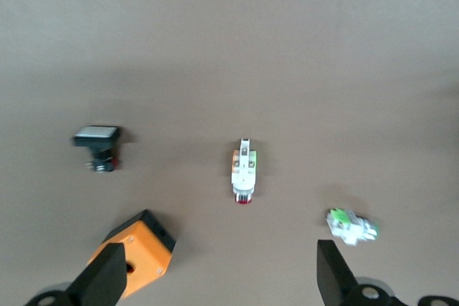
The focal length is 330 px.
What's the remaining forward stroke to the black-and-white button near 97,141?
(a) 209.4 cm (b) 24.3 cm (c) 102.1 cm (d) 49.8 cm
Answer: b
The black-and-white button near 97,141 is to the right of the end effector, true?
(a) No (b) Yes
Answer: a
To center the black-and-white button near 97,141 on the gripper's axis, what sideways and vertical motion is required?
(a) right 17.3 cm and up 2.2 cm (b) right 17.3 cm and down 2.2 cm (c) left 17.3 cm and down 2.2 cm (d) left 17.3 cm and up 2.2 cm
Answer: d
